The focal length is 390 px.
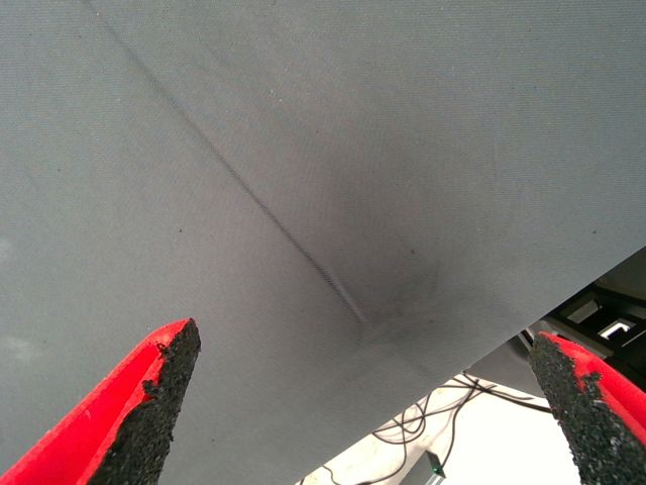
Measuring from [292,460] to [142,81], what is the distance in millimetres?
229

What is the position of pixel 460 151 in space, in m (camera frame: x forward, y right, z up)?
(0.204, 0.068, 0.050)

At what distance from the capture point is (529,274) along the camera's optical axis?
221mm

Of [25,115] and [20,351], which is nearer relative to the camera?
[25,115]

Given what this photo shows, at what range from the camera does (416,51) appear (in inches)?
7.51

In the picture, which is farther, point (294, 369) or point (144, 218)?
point (294, 369)

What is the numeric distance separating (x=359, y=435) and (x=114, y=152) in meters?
0.21

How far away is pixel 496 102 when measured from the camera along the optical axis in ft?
0.65

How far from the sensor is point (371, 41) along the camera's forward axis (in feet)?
0.62

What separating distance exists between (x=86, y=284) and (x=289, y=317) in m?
0.11

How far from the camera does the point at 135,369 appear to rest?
7.5 centimetres

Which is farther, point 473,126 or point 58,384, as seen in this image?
point 58,384

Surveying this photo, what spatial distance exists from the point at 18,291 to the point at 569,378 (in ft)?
0.82

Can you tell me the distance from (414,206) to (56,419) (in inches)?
9.36

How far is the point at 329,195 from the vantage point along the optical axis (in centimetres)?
20.5

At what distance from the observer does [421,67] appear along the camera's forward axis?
0.19 meters

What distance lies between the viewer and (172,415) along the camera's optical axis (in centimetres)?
8.2

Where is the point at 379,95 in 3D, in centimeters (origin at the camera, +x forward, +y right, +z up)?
(19.5, 2.4, 7.5)

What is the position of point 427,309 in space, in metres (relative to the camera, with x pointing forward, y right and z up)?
(0.224, 0.056, -0.036)

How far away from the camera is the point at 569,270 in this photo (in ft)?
0.73

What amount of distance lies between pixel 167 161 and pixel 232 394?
13.6 cm
